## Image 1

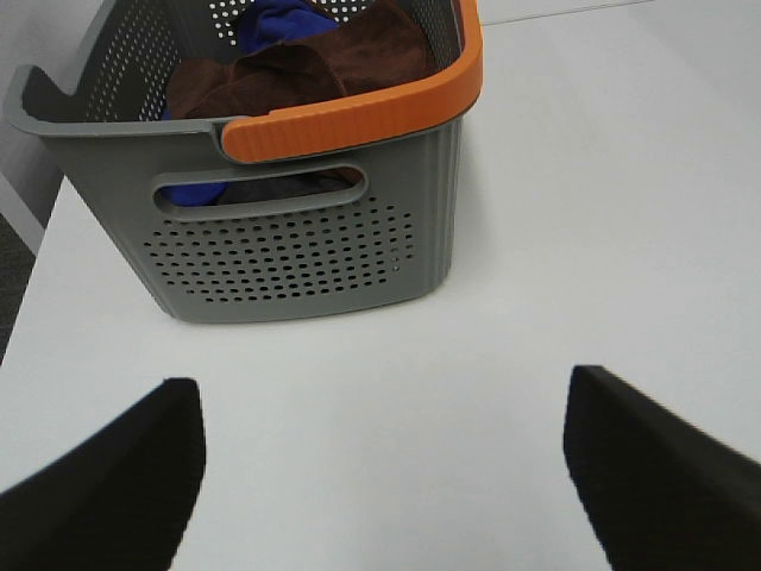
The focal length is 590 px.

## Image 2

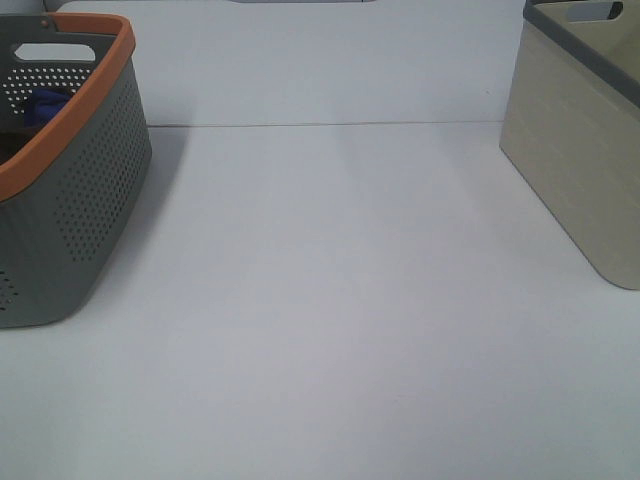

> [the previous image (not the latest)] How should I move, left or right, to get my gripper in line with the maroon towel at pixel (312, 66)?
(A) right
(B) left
(B) left
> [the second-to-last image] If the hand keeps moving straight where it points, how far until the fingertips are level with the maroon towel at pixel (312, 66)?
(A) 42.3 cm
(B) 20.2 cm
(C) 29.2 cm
(A) 42.3 cm
